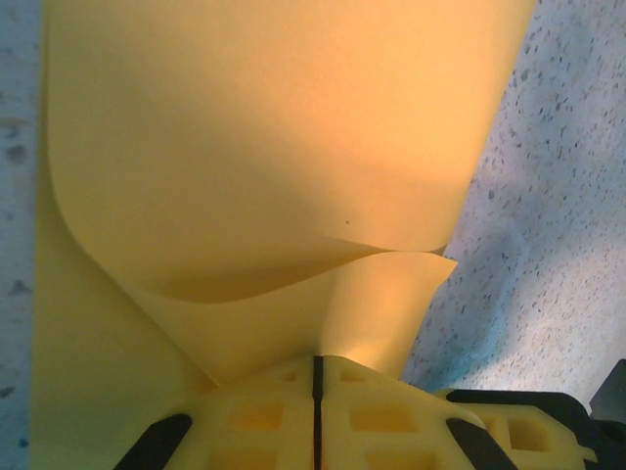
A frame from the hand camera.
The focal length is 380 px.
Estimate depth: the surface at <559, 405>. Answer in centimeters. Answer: About 11.1 cm.
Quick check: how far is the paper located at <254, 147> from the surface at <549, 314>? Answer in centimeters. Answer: About 20.5 cm.
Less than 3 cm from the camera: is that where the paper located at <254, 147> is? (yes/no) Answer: No.
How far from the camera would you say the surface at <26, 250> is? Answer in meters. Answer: About 0.049 m.
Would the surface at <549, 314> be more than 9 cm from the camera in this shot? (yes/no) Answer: Yes.
